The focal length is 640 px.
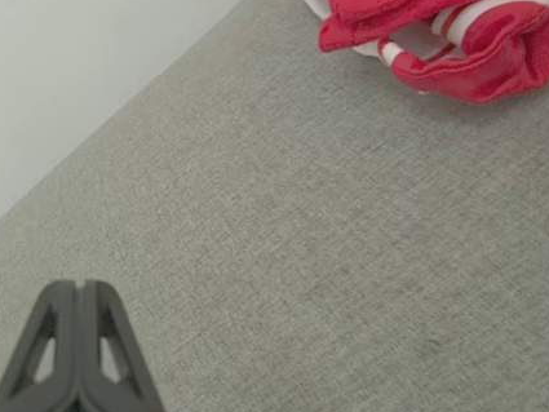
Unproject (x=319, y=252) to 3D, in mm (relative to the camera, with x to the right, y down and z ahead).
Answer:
(14, 15, 224)

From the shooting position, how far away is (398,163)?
0.233 meters

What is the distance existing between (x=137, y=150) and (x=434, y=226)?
174mm

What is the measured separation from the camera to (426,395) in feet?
0.583

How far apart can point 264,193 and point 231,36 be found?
0.147 m

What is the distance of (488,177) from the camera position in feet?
0.701

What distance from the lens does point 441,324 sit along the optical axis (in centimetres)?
18.8

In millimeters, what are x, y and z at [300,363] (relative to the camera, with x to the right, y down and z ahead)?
(7, 47, 199)

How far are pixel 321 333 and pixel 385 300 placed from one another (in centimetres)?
2.1

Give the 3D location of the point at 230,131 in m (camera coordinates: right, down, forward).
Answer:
(-0.020, -0.034, 0.298)

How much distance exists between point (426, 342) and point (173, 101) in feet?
0.701

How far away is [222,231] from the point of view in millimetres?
253

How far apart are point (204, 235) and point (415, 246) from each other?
0.272 feet

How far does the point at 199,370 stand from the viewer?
213 mm

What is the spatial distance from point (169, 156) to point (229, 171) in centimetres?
4.6

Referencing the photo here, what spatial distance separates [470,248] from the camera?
20.0 cm

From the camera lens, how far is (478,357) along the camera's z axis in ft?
0.586

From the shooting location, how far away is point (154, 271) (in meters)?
0.258

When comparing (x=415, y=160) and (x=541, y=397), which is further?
(x=415, y=160)
